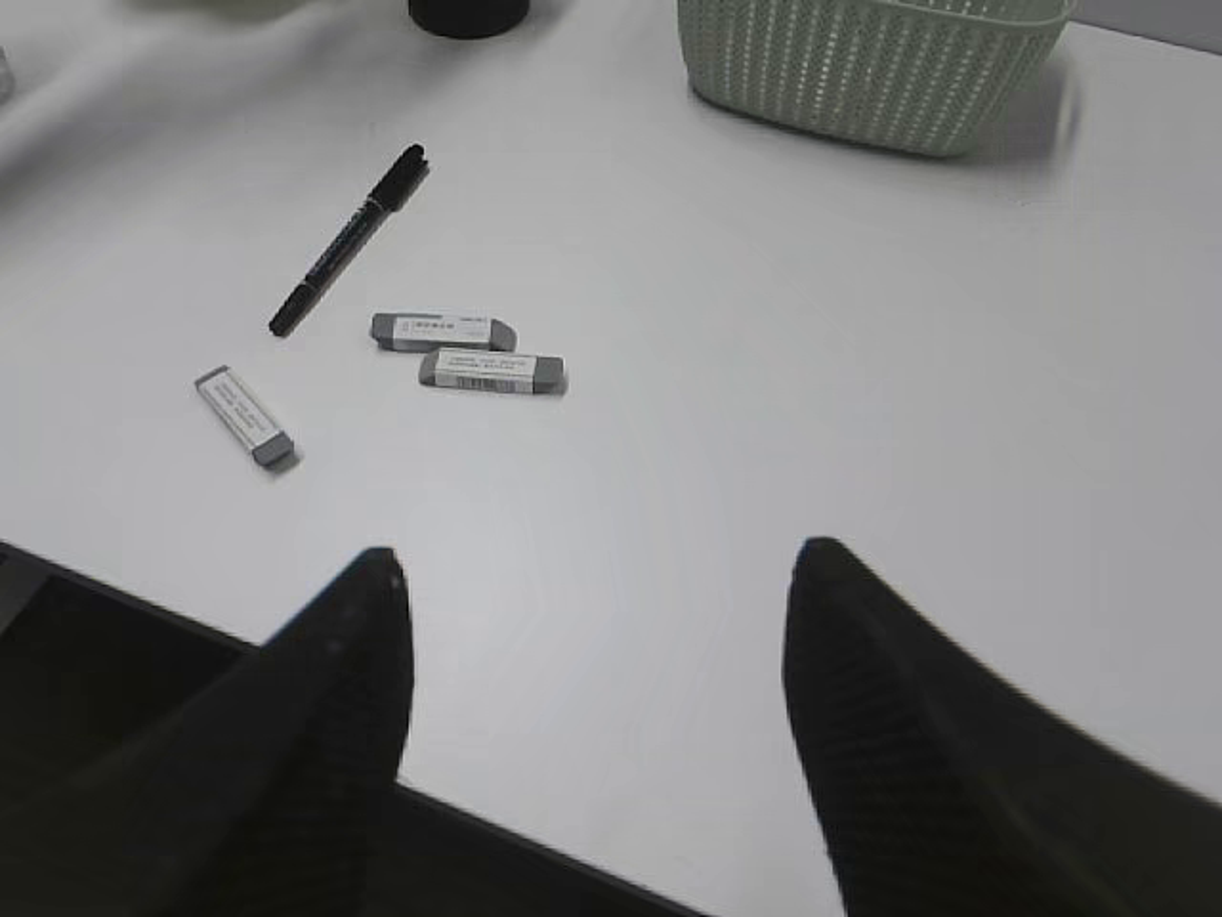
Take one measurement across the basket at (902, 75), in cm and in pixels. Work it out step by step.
Actual size ≈ 17.2 cm
Opposite edges: (690, 78), (1028, 78)
Apparent size = 1028 − 690 = 338 px
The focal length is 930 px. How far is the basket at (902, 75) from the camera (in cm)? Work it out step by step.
Depth = focal length × actual size / apparent size = 930 × 17.2 / 338 = 47.3 cm
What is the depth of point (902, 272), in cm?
46.4
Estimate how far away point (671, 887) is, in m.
0.305
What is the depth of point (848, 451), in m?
0.401
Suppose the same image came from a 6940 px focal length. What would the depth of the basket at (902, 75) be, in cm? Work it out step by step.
Depth = focal length × actual size / apparent size = 6940 × 17.2 / 338 = 353.2 cm
